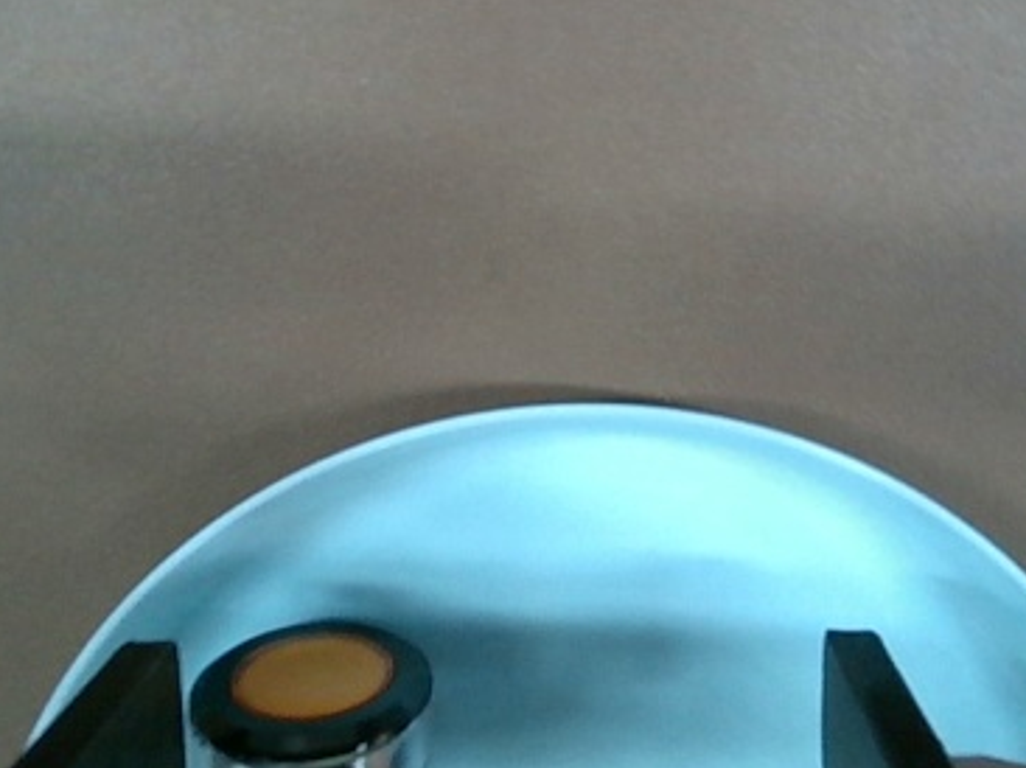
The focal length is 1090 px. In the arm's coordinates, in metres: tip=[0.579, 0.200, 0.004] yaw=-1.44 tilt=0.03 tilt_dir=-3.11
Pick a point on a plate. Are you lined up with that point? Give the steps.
Plate: pixel (620, 578)
Spot straight below the gripper: (514, 623)
Error right in the image: about 0.017 m
Error up in the image: about 0.007 m
Image right, in the arm's axes = (cos(yaw), sin(yaw)) = (cos(-1.44), sin(-1.44)) = (0.130, -0.991)
Image up, in the arm's axes = (-sin(yaw), cos(yaw)) = (0.991, 0.130)
Move = error right * image right + error up * image up = 0.017 * (0.130, -0.991) + 0.007 * (0.991, 0.130) = (0.009, -0.016) m
Target = tip + move = (0.579, 0.200) + (0.009, -0.016) = (0.588, 0.184) m
Length of the move = sqrt(0.009^2 + (-0.016)^2) = 0.018 m
Lined up (within 0.02 m)? 0.018 < 0.02, so yes
